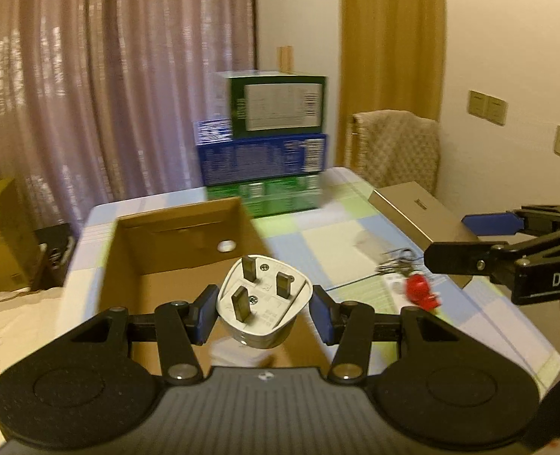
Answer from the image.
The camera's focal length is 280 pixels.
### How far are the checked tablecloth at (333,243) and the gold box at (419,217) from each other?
approx 40.0 cm

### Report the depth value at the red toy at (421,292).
The red toy at (421,292) sits about 39.4 cm away.

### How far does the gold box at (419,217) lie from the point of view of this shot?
About 17.6 cm.

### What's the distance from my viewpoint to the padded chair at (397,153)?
About 88.7 cm from the camera.

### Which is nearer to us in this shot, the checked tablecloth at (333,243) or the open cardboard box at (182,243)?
It's the open cardboard box.

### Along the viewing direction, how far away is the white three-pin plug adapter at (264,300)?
I'd estimate 14.3 cm.

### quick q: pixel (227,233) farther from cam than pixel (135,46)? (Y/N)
N

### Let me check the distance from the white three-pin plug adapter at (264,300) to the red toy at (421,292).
Best guess: 34.6 cm.

